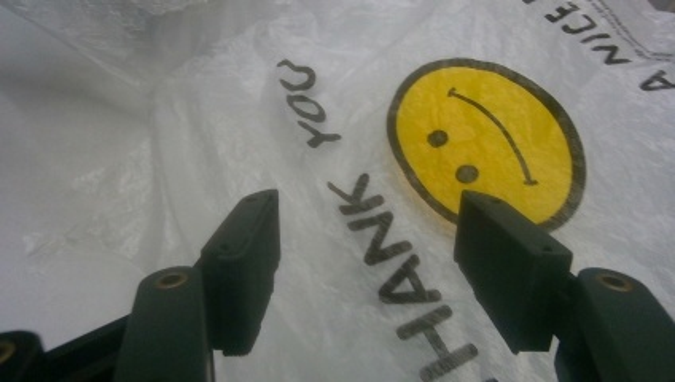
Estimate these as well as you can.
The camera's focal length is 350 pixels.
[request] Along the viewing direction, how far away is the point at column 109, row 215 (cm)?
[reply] 18.0 cm.
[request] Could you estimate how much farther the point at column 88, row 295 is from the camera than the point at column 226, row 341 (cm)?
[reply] 8.7 cm.
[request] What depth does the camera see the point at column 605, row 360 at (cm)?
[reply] 5.2 cm.
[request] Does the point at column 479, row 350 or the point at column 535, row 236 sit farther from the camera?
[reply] The point at column 479, row 350.
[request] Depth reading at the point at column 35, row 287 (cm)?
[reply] 16.0 cm.
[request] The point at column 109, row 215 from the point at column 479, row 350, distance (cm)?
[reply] 19.7 cm.
